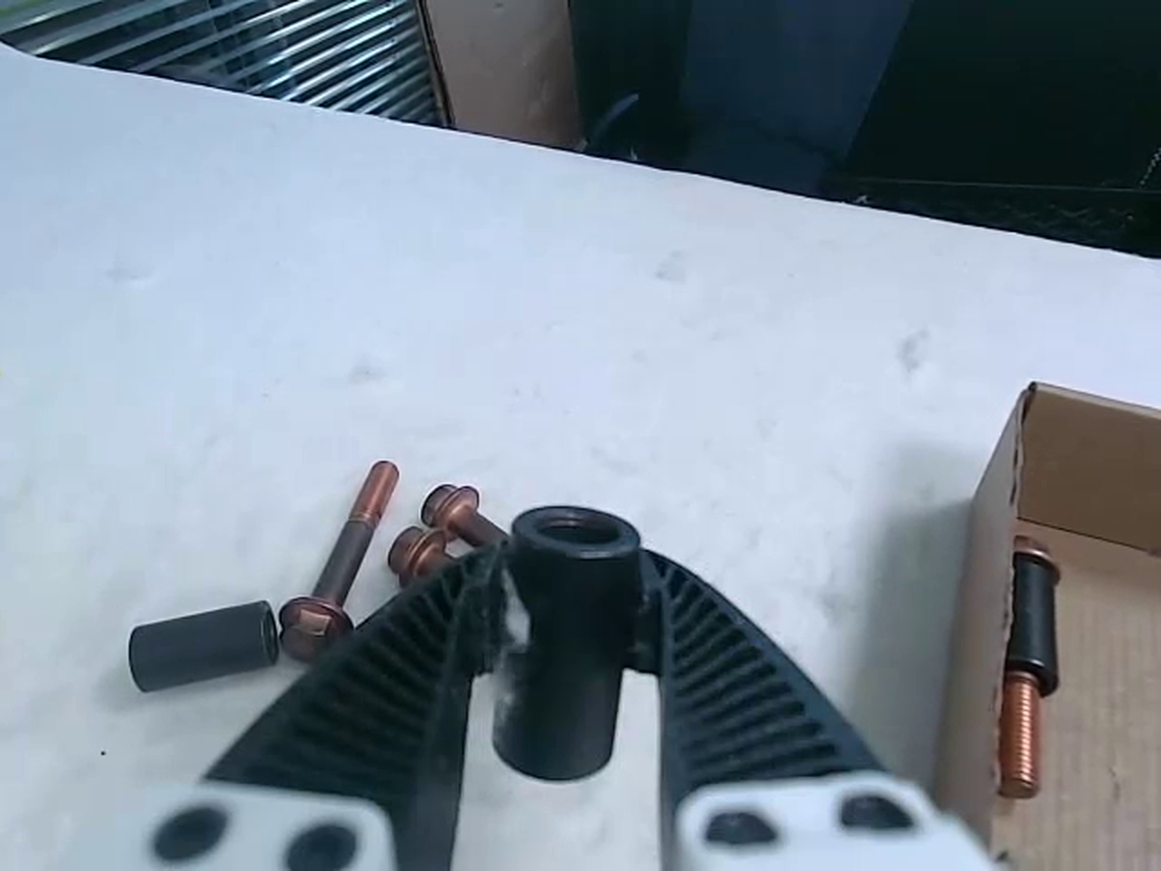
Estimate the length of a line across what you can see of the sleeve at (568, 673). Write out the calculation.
Real size ≈ 4.4 cm
Endpoints: (561, 780), (579, 508)
Apparent size = sqrt((579 - 561)^2 + (780 - 508)^2) = 273 px
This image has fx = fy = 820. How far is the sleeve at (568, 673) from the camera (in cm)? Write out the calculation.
Depth = focal length * real size / apparent size = 820 * 4.4 / 273 = 13.2 cm
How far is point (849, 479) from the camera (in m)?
0.279
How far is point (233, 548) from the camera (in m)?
0.255
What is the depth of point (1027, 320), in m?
0.350
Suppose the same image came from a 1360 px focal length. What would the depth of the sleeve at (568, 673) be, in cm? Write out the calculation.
Depth = focal length * real size / apparent size = 1360 * 4.4 / 273 = 21.9 cm
